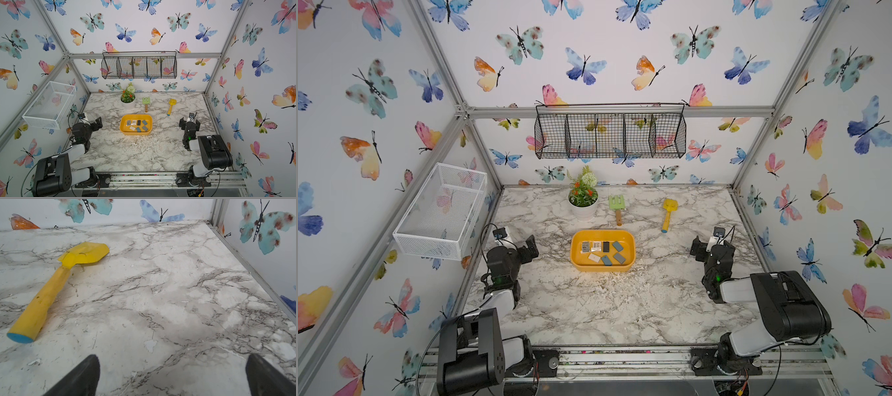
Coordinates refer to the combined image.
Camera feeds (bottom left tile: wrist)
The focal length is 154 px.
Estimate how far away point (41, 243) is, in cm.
32.2
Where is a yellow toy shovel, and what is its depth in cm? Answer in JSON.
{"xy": [55, 287], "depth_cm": 21.0}
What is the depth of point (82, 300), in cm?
22.9
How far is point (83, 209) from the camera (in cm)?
39.3
